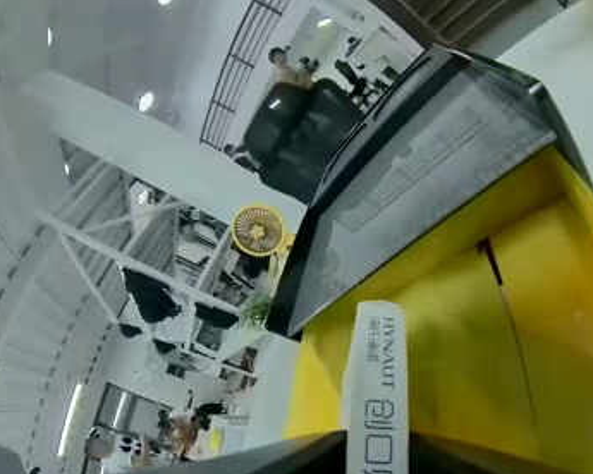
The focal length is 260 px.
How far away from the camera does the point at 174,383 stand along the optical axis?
5.013 meters

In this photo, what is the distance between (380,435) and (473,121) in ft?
0.495

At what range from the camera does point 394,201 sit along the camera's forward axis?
0.502ft

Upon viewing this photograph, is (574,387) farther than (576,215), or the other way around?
(576,215)

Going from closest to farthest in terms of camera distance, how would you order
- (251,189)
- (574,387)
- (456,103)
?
(574,387), (456,103), (251,189)

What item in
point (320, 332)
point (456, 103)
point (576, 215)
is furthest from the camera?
point (320, 332)

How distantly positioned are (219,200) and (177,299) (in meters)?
0.633

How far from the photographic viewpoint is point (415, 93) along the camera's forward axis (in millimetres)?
185

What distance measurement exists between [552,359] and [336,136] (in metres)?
1.129

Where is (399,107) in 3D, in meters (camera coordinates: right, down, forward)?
(0.075, -0.107, 0.196)

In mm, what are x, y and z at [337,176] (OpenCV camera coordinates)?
(38, -59, 255)

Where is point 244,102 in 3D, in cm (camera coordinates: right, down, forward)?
(-147.0, -360.8, 719.0)

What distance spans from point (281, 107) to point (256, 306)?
0.932 m

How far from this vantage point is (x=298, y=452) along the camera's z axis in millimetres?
68

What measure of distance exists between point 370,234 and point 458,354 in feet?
0.294

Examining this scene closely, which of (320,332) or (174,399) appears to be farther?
(174,399)

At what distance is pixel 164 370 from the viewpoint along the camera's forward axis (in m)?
5.124

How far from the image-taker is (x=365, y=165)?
23.7 centimetres

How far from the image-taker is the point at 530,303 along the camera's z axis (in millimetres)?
82

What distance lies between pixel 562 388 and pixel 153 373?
6.509 meters

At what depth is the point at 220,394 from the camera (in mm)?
5110

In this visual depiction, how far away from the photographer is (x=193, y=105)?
7.440m

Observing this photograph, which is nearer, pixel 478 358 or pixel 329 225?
pixel 478 358
